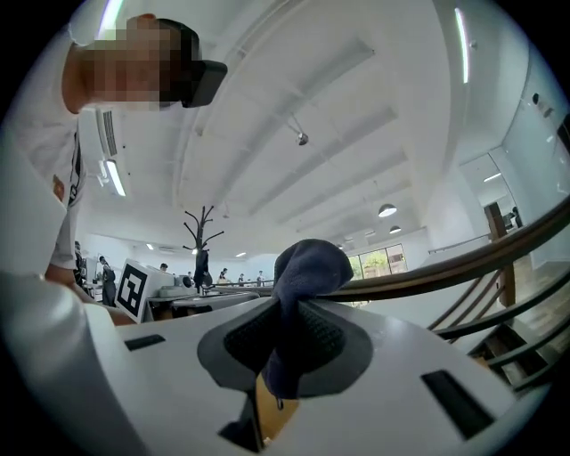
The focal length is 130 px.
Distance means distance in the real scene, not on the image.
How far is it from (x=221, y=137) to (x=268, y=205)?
3.170m

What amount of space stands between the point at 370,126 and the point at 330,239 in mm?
5638

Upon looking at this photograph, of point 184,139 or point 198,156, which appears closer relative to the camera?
point 184,139

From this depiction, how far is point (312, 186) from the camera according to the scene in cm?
469.3

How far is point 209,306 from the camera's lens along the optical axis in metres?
0.125

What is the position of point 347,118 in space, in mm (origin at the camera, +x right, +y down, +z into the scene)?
(1485, -2762, 2582)

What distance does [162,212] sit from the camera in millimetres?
4175

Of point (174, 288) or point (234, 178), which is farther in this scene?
point (234, 178)

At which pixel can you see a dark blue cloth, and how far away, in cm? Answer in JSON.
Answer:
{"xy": [307, 263], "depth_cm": 11.0}

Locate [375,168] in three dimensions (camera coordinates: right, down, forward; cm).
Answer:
(303.3, -215.3, 392.3)

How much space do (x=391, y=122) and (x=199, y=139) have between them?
4.809 metres

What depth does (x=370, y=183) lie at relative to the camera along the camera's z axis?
4.517 metres

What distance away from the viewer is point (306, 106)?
228.5cm

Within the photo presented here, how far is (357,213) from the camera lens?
6094 mm

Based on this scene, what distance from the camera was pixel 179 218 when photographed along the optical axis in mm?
4710

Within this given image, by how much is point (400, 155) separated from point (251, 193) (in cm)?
533.0

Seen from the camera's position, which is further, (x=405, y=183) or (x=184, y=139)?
(x=405, y=183)

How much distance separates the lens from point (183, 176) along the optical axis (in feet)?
10.185
